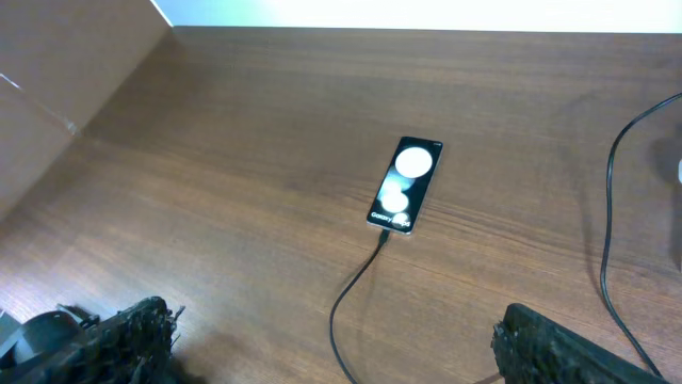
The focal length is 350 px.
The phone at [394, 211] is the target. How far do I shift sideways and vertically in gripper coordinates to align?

It's 82 millimetres right and 171 millimetres down.

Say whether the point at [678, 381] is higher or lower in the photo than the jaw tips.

In the photo, the point at [678, 381] appears lower than the jaw tips.

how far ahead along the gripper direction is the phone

The phone: 386 millimetres.

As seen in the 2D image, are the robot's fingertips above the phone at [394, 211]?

No.

